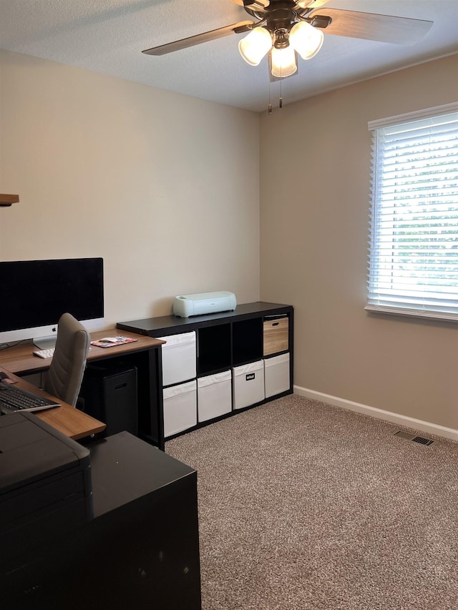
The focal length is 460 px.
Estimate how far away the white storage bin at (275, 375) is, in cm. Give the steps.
Edge pixels: (277, 356), (277, 395)
Physical span ≈ 33.8 cm
Span in pixels = 395 - 356 = 39 px
Depth = focal length · physical span / span in pixels = 460 · 33.8 / 39 = 398.7 cm
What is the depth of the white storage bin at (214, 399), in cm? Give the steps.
Edge pixels: (230, 370), (198, 422)
Physical span ≈ 46.5 cm
Span in pixels = √((230 - 198)² + (422 - 370)²) = 61 px
Depth = focal length · physical span / span in pixels = 460 · 46.5 / 61 = 350.7 cm
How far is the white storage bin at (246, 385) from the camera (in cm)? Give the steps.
Edge pixels: (247, 363), (248, 407)
Physical span ≈ 34.8 cm
Span in pixels = √((248 - 247)² + (407 - 363)²) = 44 px
Depth = focal length · physical span / span in pixels = 460 · 34.8 / 44 = 363.8 cm
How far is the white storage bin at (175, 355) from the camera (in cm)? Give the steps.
Edge pixels: (177, 334), (177, 383)
Physical span ≈ 34.5 cm
Span in pixels = 383 - 334 = 49 px
Depth = focal length · physical span / span in pixels = 460 · 34.5 / 49 = 323.9 cm
